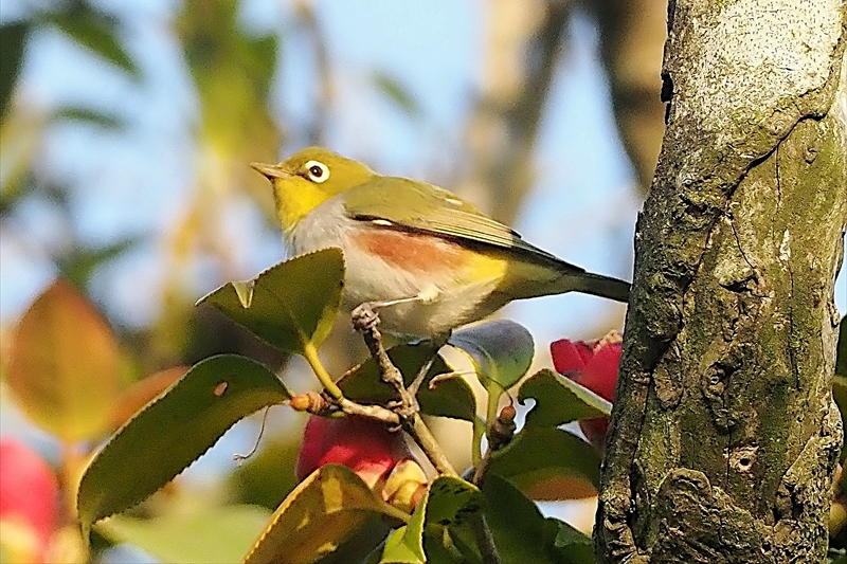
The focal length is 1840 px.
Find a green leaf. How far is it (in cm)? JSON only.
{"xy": [175, 433], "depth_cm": 41.1}
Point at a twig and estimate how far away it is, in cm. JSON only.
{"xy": [398, 384], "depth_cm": 41.7}
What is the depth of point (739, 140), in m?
0.355
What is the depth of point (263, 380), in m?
0.412
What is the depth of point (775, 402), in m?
0.354
